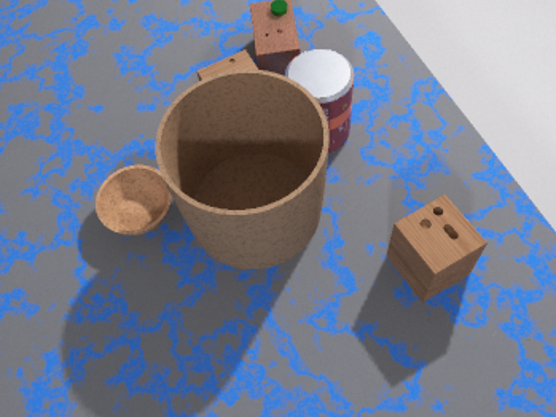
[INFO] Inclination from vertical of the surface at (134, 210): 90 degrees
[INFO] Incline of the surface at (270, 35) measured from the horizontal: 1 degree
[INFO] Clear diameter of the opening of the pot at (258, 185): 157 mm
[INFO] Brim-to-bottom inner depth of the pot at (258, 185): 143 mm
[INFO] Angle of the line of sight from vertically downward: 27 degrees
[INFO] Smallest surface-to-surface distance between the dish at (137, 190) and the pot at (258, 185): 11 mm
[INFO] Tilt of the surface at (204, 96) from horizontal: 89 degrees
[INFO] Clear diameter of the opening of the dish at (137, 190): 81 mm
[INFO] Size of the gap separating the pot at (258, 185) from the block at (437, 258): 75 mm
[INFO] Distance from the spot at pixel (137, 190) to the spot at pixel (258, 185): 145 mm
